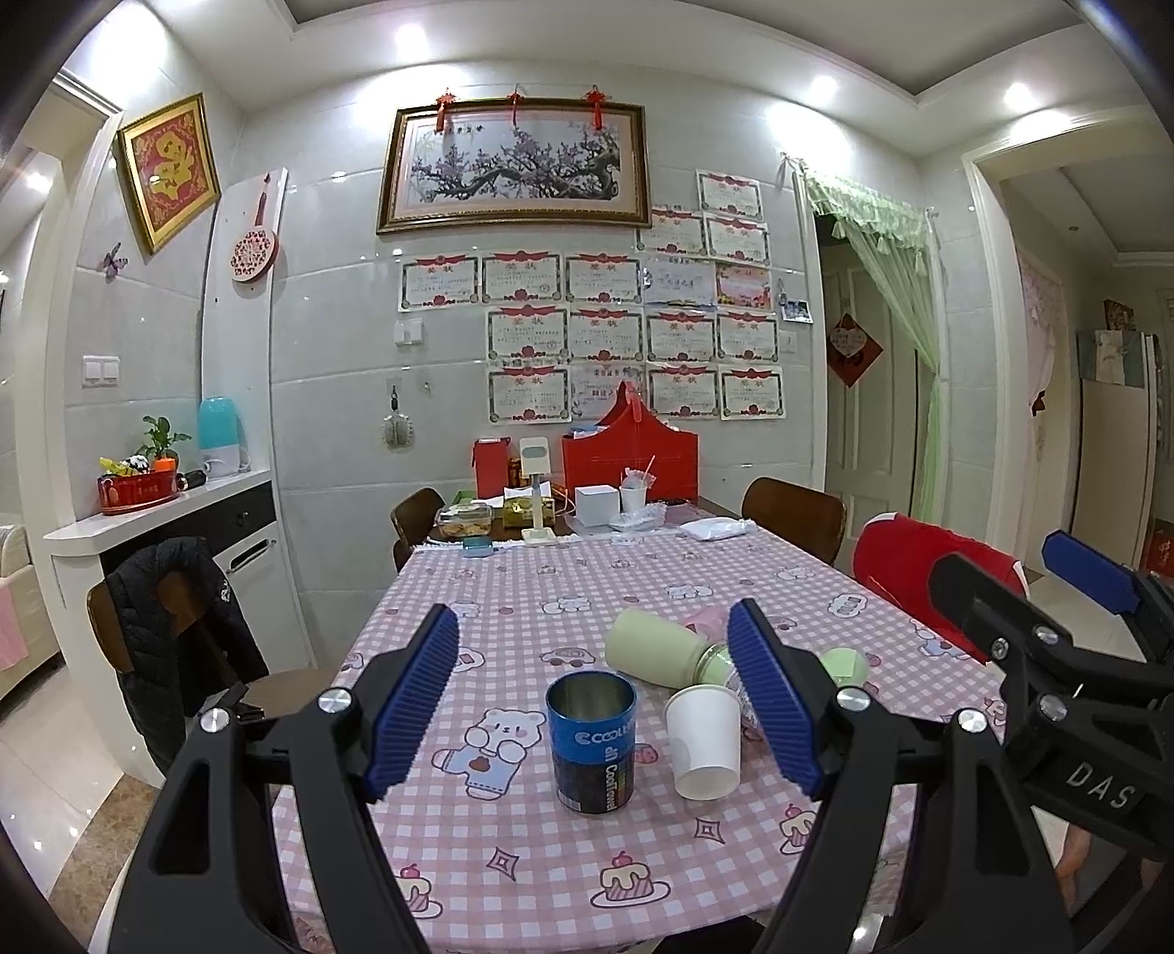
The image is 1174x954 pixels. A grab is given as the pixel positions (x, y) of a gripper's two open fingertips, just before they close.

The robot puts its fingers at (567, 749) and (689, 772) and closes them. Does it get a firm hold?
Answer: No

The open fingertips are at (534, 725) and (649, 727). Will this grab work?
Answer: Yes

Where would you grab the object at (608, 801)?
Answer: [[534, 724], [649, 721]]

